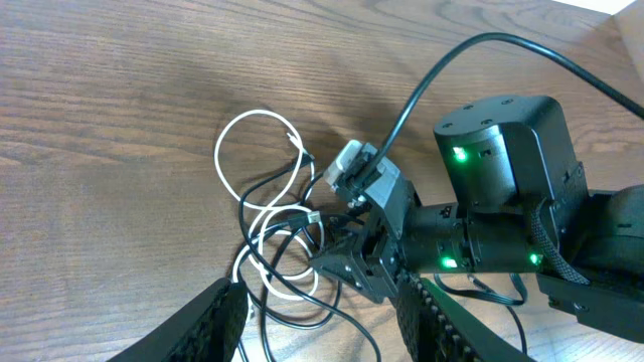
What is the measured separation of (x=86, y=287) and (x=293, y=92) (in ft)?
0.95

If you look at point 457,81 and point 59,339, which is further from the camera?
point 457,81

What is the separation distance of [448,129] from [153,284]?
0.28 meters

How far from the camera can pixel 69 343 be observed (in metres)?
0.26

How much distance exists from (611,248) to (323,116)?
306mm

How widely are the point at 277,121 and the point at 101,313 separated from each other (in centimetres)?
25.2

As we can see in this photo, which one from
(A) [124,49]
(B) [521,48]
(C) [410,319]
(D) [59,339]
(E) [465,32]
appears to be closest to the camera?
(C) [410,319]

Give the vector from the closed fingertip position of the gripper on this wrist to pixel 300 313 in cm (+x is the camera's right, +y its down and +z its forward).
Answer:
(-2.4, 10.1, 23.7)

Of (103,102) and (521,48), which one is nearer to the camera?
(103,102)

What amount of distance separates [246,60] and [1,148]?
247 mm

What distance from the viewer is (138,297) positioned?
288 mm

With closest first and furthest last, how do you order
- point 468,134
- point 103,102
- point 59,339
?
point 468,134
point 59,339
point 103,102

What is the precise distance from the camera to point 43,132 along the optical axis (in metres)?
0.30

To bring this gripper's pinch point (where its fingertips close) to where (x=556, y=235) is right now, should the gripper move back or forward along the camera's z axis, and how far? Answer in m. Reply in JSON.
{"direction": "forward", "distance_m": 0.092}

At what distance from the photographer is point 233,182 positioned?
346mm

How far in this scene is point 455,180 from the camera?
0.713ft

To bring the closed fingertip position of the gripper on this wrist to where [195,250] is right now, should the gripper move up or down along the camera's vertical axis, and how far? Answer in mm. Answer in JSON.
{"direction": "down", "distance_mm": 33}

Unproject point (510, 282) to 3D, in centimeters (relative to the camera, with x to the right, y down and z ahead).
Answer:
(25.2, 13.6, 43.9)

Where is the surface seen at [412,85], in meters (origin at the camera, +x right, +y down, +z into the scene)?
(0.128, -0.140, 0.478)

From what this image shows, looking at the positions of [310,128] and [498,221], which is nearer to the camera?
[498,221]

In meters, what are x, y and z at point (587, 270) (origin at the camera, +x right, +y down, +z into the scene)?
(0.144, 0.049, 0.177)

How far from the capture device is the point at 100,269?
11.15 inches

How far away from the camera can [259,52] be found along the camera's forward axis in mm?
402

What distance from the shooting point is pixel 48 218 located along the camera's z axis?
28.0 cm

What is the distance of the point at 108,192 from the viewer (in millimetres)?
302

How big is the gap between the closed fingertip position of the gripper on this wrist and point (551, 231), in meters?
0.16
